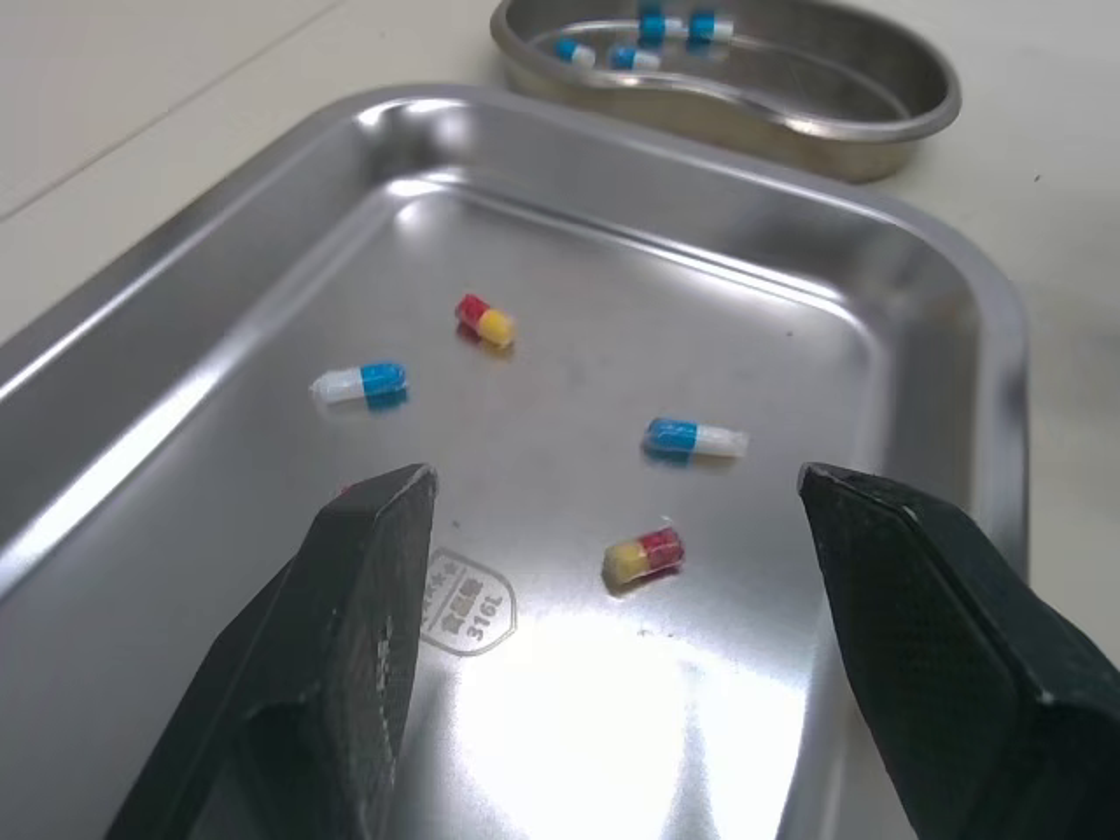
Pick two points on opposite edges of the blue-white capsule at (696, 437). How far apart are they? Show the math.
Actual span: about 2.4 cm
Opposite edges: (646, 434), (746, 441)
Span in the image = sqrt((746 - 646)^2 + (441 - 434)^2) = 100 px
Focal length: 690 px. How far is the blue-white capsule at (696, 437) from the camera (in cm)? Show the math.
Distance = focal length * actual span / span in the image = 690 * 2.4 / 100 = 16.6 cm
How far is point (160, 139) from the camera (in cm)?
24.1
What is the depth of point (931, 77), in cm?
25.9
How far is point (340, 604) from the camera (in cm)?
6.3
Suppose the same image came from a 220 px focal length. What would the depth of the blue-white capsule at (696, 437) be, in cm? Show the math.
Distance = focal length * actual span / span in the image = 220 * 2.4 / 100 = 5.3 cm
